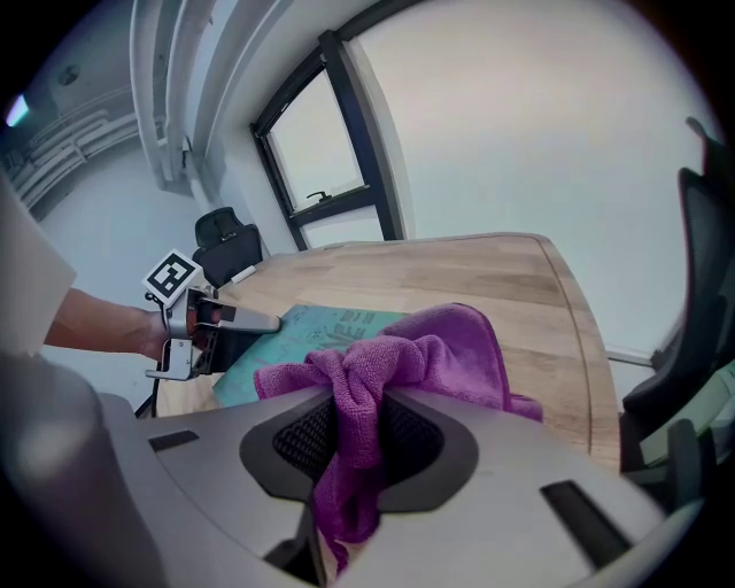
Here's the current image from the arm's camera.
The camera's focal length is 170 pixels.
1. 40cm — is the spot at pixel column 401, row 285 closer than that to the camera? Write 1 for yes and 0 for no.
1
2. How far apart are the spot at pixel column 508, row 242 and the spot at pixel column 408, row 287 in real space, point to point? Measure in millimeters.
256mm
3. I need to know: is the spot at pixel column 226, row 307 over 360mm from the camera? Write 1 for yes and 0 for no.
0
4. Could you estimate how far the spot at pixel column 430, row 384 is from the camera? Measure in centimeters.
10cm
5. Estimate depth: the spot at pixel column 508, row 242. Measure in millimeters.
300mm
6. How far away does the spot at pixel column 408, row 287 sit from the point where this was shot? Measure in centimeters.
28cm
